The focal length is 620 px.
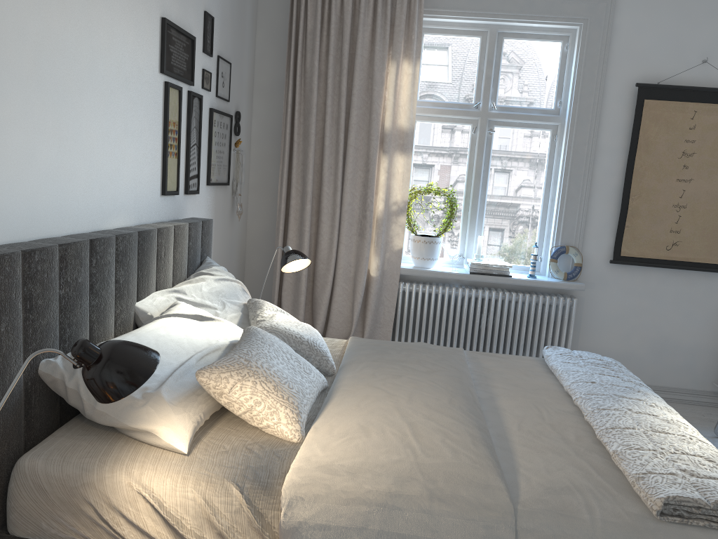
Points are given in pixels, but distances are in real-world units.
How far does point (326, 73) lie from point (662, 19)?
210 centimetres

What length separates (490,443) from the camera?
5.92 feet

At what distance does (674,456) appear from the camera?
175cm

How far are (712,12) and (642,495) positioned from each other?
3437 millimetres

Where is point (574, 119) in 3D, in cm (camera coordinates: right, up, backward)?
(137, 103, -396)

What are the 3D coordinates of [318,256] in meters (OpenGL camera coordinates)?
(-0.26, 0.16, -4.01)

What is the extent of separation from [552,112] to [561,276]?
107 centimetres

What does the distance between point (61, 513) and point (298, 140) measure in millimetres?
2805

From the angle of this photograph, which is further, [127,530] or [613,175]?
[613,175]

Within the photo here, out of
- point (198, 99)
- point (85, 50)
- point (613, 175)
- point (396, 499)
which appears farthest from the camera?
point (613, 175)

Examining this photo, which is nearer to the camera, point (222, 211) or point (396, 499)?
point (396, 499)

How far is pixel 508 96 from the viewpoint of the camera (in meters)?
4.11

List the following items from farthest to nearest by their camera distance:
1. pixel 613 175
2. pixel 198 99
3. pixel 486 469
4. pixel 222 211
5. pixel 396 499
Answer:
pixel 613 175
pixel 222 211
pixel 198 99
pixel 486 469
pixel 396 499

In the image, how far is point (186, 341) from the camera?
6.95 ft

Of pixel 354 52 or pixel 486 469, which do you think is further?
pixel 354 52

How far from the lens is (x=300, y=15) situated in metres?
3.82

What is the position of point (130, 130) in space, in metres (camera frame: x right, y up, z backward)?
(-0.91, 0.60, -2.49)

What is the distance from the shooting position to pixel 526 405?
219cm

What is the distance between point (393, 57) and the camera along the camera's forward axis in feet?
12.4

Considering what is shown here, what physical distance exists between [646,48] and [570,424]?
9.41 ft

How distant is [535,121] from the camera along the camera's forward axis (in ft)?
13.4

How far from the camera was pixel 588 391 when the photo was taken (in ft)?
7.36

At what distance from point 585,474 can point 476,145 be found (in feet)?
9.26
